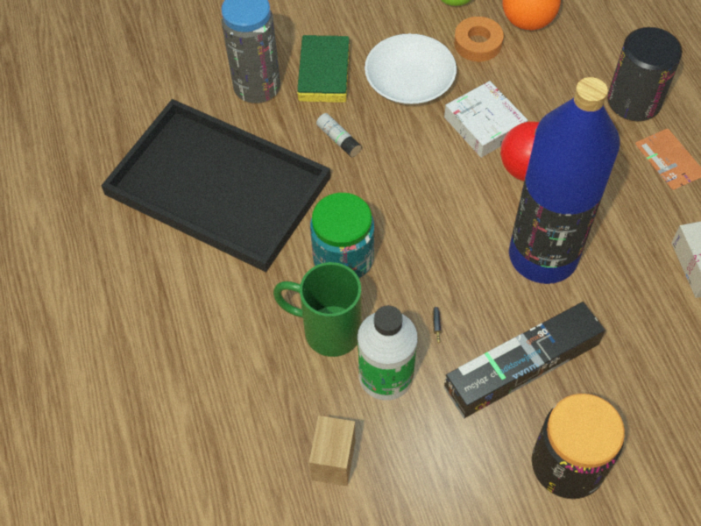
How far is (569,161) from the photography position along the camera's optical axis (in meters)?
1.02

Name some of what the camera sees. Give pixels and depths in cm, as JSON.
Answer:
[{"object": "card", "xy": [669, 159], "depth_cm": 131.2}, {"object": "battery", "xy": [338, 135], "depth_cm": 131.7}, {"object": "jar", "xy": [251, 49], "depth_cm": 127.4}]

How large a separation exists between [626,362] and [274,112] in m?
0.57

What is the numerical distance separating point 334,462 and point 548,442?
0.734 feet

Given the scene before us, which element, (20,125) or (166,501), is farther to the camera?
(20,125)

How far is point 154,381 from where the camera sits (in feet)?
3.81

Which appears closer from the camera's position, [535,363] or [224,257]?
[535,363]

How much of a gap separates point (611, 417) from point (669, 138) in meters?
0.48

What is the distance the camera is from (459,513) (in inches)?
42.40

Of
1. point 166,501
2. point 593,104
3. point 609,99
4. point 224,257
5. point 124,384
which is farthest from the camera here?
point 609,99

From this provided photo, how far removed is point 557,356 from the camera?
1127mm

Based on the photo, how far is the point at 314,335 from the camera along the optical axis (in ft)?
3.74

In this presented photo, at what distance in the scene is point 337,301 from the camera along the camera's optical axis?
1.19 m

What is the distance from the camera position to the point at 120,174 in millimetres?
1298

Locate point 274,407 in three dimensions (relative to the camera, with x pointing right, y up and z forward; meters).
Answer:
(-0.087, -0.166, 1.143)

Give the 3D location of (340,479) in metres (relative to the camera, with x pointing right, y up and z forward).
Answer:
(-0.011, -0.235, 1.079)

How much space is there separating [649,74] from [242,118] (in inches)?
21.19

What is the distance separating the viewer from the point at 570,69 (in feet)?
4.57
